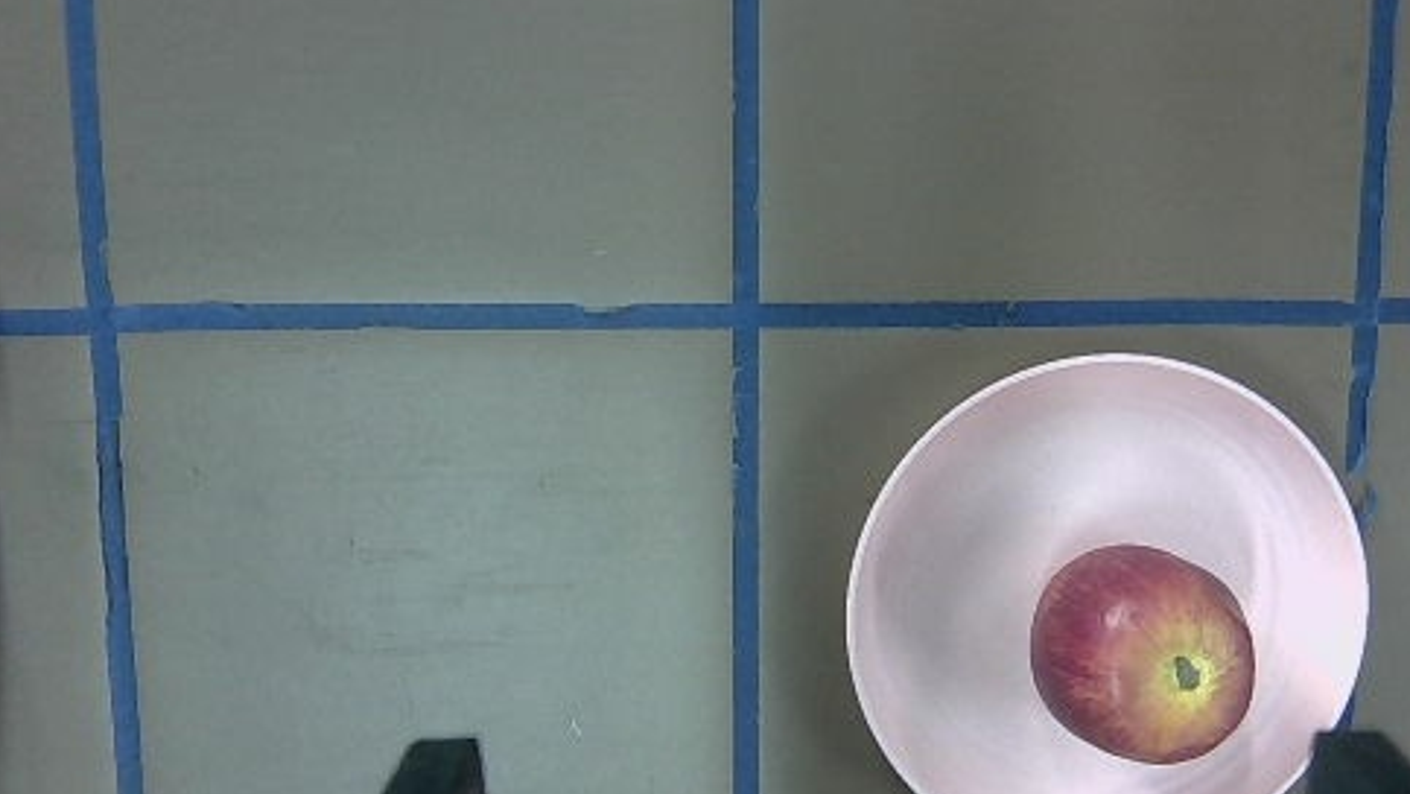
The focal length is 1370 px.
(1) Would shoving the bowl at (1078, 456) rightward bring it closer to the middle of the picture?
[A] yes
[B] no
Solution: B
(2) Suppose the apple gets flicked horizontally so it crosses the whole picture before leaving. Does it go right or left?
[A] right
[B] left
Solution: B
